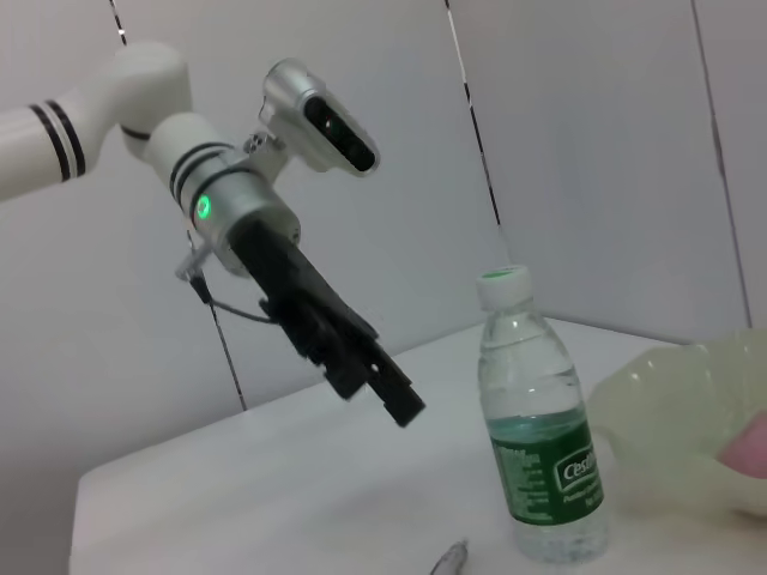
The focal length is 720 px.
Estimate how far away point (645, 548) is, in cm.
43.3
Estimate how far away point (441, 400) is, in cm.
76.5
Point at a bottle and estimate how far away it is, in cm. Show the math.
Position in the image: (541, 462)
Opposite edges: (487, 426), (584, 405)
Size in pixels = √((584 − 487)² + (426 − 405)²) = 99 px
True size ≈ 5.9 cm
Depth = focal length × true size ÷ size in pixels = 720 × 5.9 ÷ 99 = 42.9 cm
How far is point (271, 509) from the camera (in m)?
0.616
